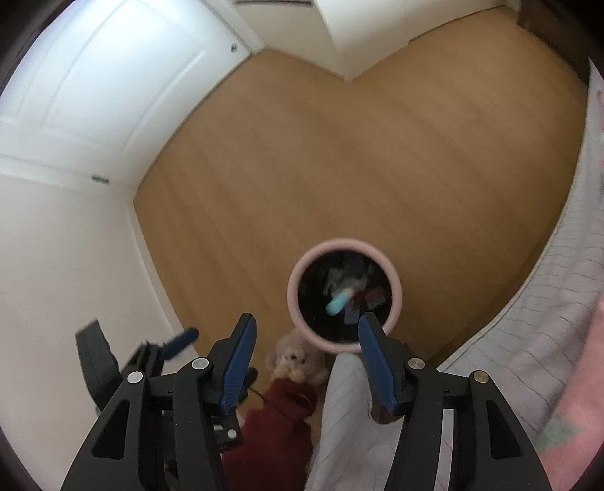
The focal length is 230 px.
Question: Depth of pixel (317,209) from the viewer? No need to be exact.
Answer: Somewhere near 61 cm.

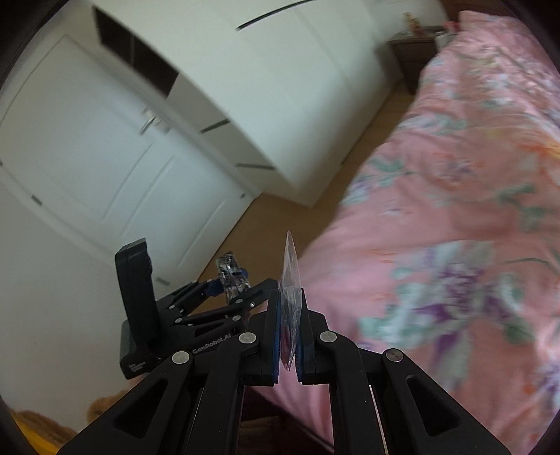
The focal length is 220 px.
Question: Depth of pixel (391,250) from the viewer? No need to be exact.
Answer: Somewhere near 25 cm.

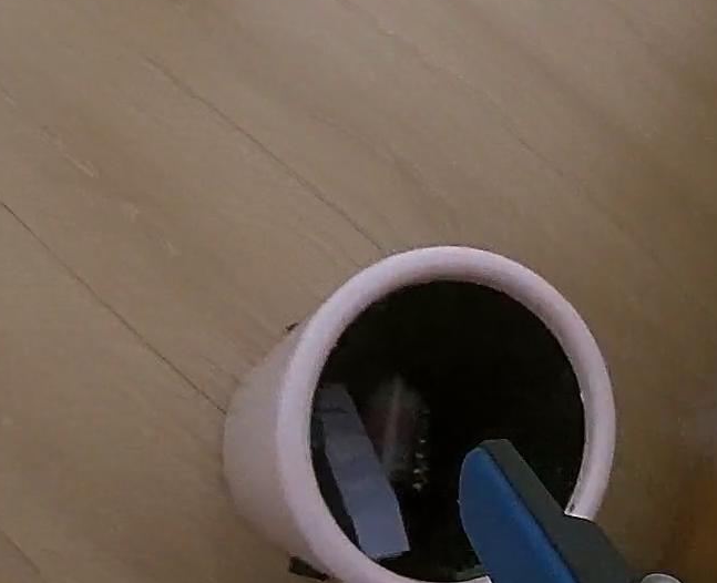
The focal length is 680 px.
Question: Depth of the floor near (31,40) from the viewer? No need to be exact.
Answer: Somewhere near 57 cm.

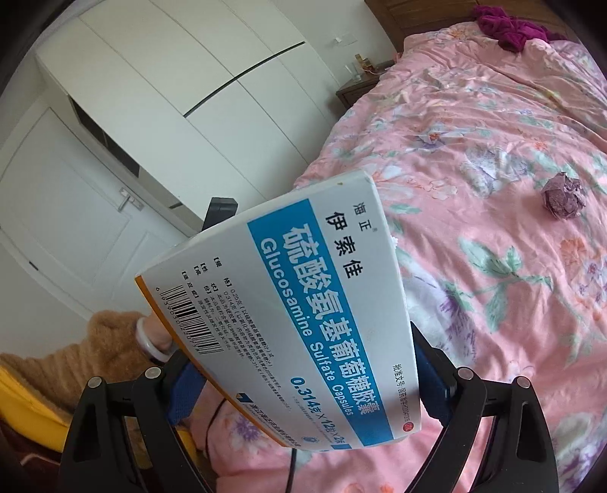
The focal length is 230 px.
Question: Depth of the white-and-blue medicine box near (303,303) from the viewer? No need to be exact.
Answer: Somewhere near 7 cm.

